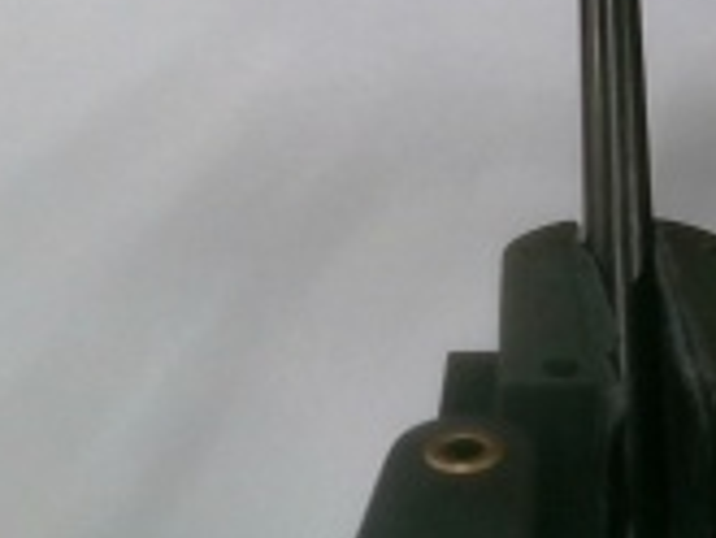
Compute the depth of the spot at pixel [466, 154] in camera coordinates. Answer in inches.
Around 13.5 inches.

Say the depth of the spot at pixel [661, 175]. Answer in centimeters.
Around 33.6 centimeters.

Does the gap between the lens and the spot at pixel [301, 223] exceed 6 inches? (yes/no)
Yes.

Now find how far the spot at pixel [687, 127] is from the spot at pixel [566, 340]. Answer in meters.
Around 0.310 meters.

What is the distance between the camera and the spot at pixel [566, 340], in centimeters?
Around 8.4 centimeters.

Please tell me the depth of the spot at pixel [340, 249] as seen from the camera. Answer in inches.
Around 11.7 inches.

